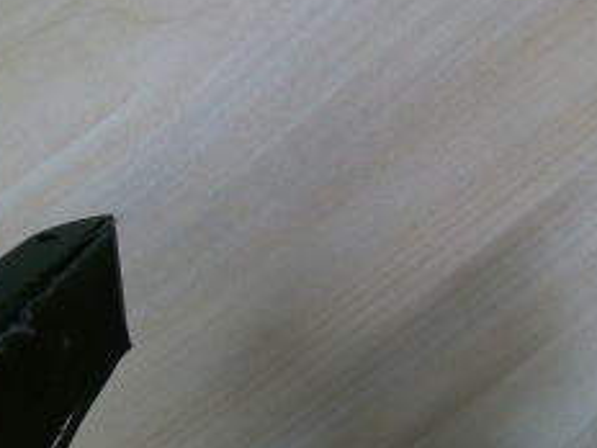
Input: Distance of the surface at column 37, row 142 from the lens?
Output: 5.4 inches
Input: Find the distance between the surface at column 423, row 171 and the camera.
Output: 4.9 inches
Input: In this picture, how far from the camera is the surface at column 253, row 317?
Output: 5.0 inches
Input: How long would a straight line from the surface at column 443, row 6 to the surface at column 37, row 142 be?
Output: 4.0 inches
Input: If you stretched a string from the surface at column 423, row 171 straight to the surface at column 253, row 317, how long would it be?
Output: 2.0 inches
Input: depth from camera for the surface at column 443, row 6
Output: 5.0 inches
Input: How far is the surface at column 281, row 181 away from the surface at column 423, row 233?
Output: 1.3 inches
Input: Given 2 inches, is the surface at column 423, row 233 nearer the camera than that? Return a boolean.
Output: false
